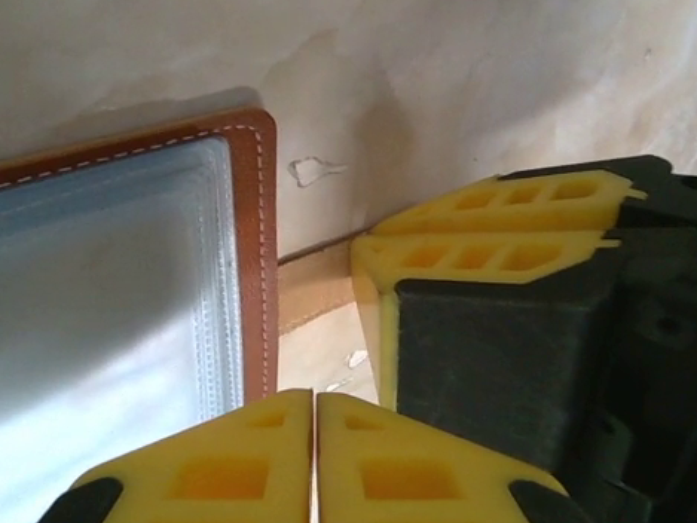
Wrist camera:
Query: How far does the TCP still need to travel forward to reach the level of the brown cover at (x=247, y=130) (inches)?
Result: The remaining forward travel before the fingers are even with the brown cover at (x=247, y=130) is 1.4 in.
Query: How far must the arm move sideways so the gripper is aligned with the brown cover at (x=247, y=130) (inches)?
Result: Centering the tool tip on the brown cover at (x=247, y=130) calls for a sideways translation of 0.5 in left.
